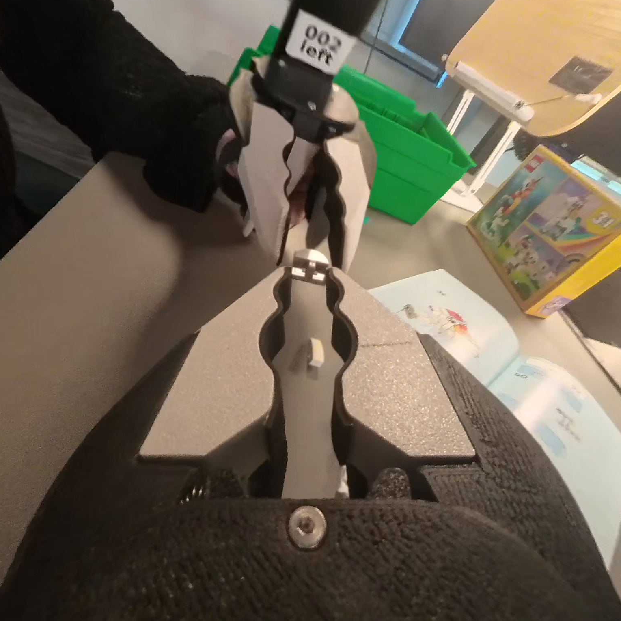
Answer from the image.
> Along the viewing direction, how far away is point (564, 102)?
45 centimeters
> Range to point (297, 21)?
19 centimeters
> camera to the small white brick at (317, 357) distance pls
22 centimeters
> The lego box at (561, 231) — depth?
39 centimeters
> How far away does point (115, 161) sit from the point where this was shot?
28 centimeters
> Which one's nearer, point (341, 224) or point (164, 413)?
point (164, 413)
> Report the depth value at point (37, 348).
16 centimeters
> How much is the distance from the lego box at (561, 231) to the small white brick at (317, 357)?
37 centimeters
